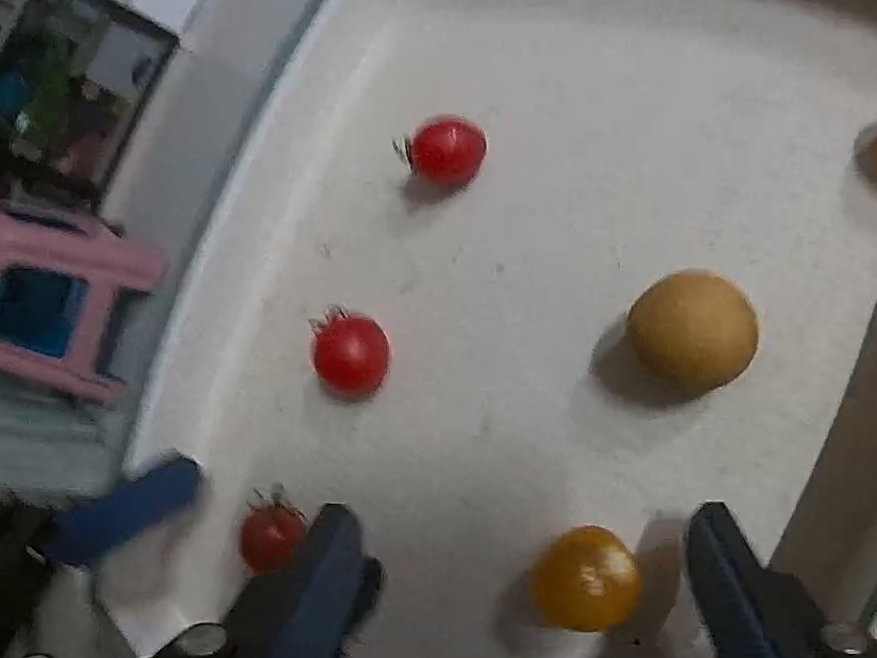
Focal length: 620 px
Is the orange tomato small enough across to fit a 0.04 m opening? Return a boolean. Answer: True
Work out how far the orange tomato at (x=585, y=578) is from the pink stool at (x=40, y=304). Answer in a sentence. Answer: I'd say 1.496 m.
